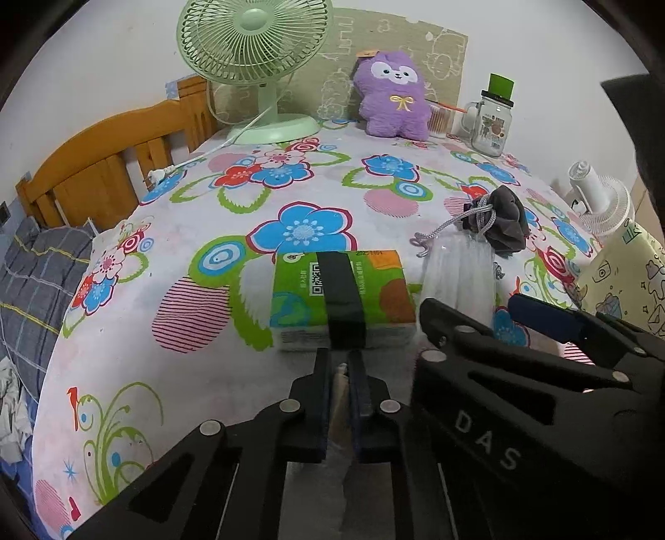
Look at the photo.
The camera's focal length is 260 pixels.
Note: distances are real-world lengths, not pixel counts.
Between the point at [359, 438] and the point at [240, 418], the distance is 70 millimeters.
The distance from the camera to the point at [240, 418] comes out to 108 millimeters.
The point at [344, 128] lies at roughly 423 millimeters from the camera.
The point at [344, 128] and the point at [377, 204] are 297 millimeters apart.
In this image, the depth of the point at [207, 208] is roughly 224 millimeters.
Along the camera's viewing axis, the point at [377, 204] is 234 millimeters out.
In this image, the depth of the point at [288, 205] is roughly 226 millimeters.
